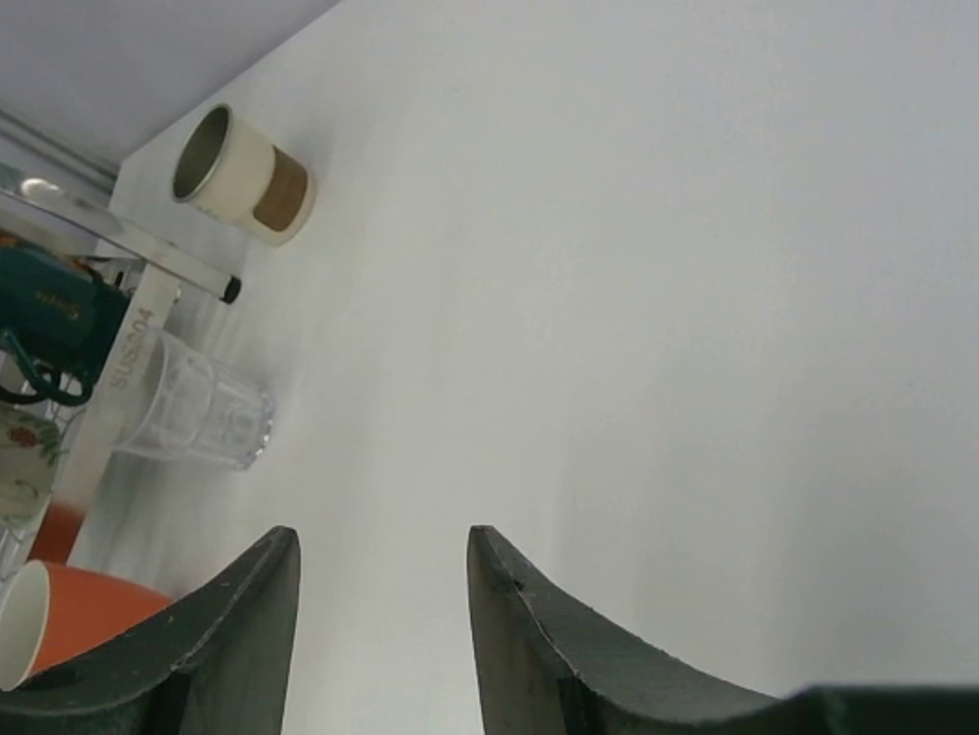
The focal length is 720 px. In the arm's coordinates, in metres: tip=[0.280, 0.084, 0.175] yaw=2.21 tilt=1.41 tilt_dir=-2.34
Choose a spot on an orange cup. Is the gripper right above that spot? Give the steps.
Orange cup: at (61, 611)
Where the gripper would land: (693, 652)
Gap right in the image ≈ -0.328 m
Gap up in the image ≈ 0.052 m
Image right, in the arm's axes = (cos(yaw), sin(yaw)) = (cos(2.21), sin(2.21)) = (-0.597, 0.803)
Image up, in the arm's axes = (-sin(yaw), cos(yaw)) = (-0.803, -0.597)
Move = gap right × image right + gap up × image up = -0.328 × (-0.597, 0.803) + 0.052 × (-0.803, -0.597) = (0.154, -0.294) m
New position = tip + move = (0.280, 0.084) + (0.154, -0.294) = (0.434, -0.210) m
Distance to move = √(0.154² + (-0.294)²) = 0.332 m
Lined up (within 0.02 m)? 0.332 ≥ 0.02, so no
